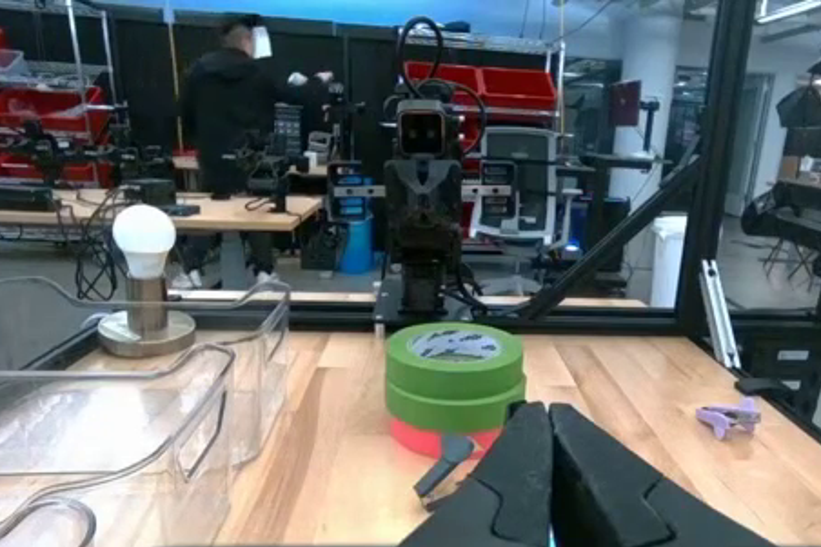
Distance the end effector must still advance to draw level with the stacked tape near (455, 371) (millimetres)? 322 millimeters
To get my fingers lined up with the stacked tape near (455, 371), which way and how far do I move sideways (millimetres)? left by 44 millimeters
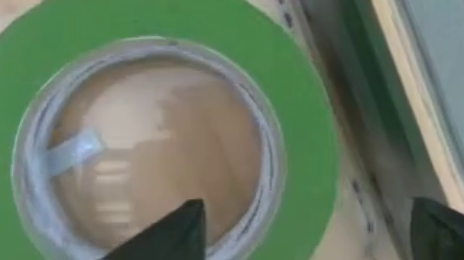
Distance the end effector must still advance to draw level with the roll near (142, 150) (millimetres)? 69 millimeters
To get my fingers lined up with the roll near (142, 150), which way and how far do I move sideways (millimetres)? left by 58 millimeters
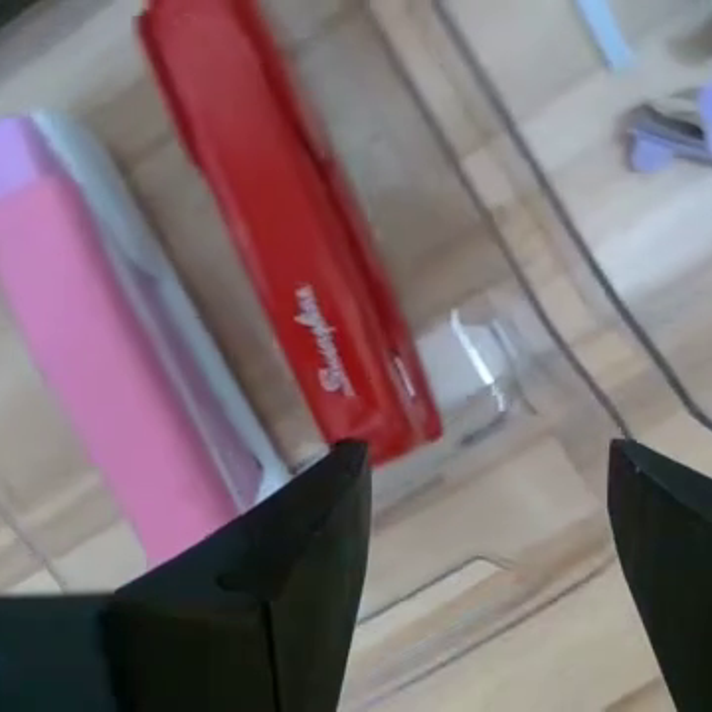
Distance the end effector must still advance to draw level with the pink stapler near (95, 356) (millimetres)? 84 millimeters
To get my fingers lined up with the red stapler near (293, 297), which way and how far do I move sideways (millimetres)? left by 55 millimeters
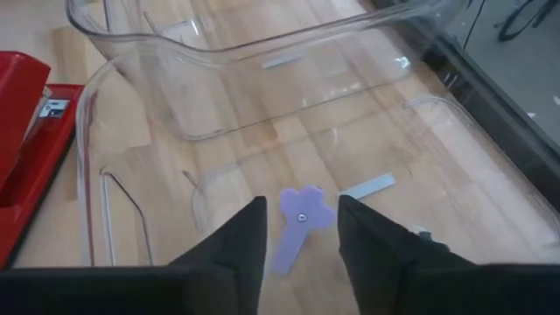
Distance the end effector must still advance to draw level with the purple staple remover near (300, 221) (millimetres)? 56 millimeters
